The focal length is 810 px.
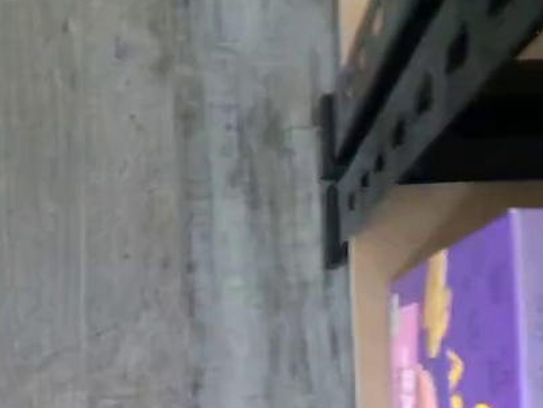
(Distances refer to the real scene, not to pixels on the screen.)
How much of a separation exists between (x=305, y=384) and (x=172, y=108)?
18.5cm

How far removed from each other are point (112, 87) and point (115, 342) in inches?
6.13

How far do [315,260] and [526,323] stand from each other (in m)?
0.281

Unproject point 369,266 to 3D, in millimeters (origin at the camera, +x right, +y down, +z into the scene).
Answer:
(50, 32, 412)

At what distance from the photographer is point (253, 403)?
46.5cm

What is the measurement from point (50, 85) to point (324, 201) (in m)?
0.181

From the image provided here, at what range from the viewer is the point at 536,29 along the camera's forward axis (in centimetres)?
17.0

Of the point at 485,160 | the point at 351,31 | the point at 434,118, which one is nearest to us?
the point at 434,118

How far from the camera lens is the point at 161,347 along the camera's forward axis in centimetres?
46.8

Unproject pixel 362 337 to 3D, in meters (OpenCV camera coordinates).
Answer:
(0.046, 0.067, 0.406)

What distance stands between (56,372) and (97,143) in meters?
0.138

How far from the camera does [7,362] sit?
1.510 feet

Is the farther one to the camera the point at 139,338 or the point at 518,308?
the point at 139,338

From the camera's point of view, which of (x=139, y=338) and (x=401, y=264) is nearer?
(x=401, y=264)

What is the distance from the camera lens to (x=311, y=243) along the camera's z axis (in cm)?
48.9

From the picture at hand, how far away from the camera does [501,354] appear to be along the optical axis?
0.723ft

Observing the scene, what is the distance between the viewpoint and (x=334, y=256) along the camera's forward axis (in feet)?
1.560

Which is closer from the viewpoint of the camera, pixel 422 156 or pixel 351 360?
pixel 422 156

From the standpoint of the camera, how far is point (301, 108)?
0.508 meters

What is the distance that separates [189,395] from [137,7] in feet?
0.787

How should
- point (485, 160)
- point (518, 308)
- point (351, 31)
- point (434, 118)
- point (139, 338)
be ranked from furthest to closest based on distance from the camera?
1. point (139, 338)
2. point (351, 31)
3. point (485, 160)
4. point (434, 118)
5. point (518, 308)

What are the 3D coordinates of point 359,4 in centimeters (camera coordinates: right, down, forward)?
(4.6, -10.4, 44.0)

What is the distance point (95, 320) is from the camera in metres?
0.469
